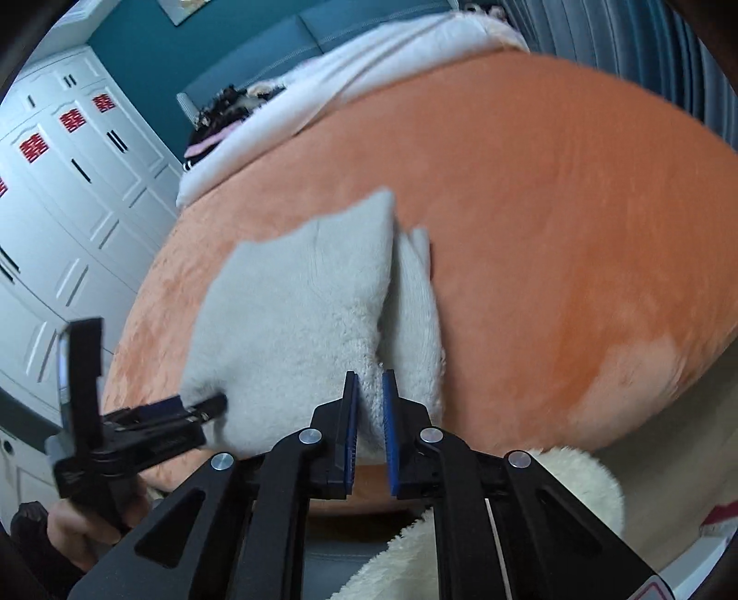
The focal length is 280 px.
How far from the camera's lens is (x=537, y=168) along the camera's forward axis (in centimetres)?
29.3

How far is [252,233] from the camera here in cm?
50.3

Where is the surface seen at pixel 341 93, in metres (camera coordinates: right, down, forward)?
(-0.113, -0.805, 0.839)

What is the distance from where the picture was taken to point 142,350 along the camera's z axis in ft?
1.571

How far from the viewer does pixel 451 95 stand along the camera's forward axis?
55.8 centimetres

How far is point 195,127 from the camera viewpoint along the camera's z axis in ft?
3.457

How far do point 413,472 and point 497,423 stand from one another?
0.133 meters

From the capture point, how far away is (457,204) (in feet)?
1.017

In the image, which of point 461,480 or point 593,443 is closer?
point 461,480

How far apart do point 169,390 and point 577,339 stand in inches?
19.89

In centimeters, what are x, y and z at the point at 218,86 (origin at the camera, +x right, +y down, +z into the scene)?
(-102.7, -150.3, 126.7)

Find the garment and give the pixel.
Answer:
[294, 313]

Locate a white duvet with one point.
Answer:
(369, 60)

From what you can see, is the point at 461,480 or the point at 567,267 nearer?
the point at 461,480

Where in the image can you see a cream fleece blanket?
[576,484]

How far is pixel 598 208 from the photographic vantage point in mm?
224

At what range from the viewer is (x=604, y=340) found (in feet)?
0.539

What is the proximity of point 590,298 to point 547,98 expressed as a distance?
0.540 metres

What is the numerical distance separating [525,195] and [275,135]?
38.04 inches

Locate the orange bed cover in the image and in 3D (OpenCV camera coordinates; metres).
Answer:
[554,207], at (0.199, -0.111, 0.250)

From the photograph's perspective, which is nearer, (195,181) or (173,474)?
(173,474)
